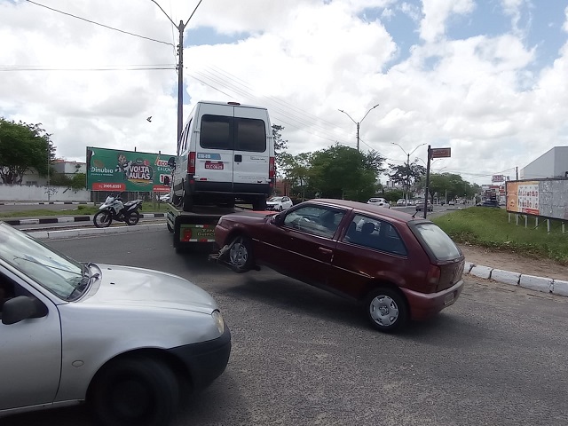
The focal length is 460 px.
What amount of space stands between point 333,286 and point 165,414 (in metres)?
3.35

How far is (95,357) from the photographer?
9.41 ft

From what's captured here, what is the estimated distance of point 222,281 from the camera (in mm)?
7742

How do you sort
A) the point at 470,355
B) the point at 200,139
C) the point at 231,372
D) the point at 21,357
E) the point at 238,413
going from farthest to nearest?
the point at 200,139
the point at 470,355
the point at 231,372
the point at 238,413
the point at 21,357

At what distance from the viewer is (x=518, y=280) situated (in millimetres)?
8891

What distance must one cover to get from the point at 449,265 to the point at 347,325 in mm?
1449

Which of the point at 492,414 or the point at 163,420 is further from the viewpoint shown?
the point at 492,414

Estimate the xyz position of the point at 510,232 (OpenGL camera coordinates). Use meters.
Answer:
(7.26, -0.64, -14.73)

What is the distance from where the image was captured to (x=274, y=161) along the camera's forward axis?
33.1 ft

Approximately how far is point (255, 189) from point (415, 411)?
6.76 m

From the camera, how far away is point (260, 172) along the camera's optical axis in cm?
982

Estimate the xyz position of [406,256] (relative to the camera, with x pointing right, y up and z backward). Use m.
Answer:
(1.47, -0.51, -5.50)

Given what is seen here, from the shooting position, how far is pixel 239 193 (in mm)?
9812

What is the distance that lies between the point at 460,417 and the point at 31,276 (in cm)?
327

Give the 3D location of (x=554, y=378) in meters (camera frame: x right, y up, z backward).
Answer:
(2.60, -1.60, -4.43)

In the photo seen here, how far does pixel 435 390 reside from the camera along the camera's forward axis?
401cm

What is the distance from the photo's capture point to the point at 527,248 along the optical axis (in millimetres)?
12172

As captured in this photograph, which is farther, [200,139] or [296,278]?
[200,139]

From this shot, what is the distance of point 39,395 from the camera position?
2.79m

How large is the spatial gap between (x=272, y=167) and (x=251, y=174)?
1.82ft

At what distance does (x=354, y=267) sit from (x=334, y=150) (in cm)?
4346

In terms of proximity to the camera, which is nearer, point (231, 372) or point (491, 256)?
point (231, 372)

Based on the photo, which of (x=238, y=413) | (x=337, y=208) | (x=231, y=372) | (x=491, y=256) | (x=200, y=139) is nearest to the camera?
(x=238, y=413)
